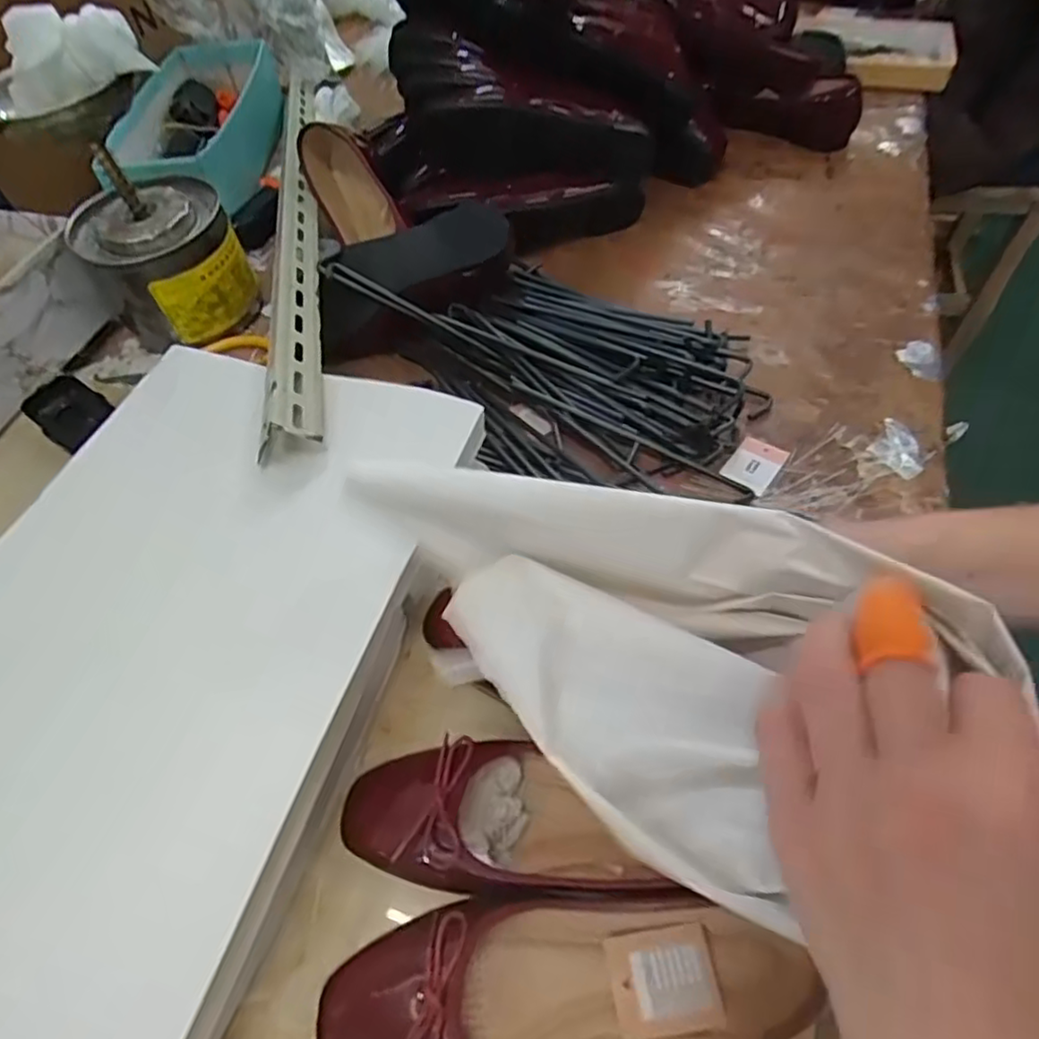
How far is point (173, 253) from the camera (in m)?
0.57
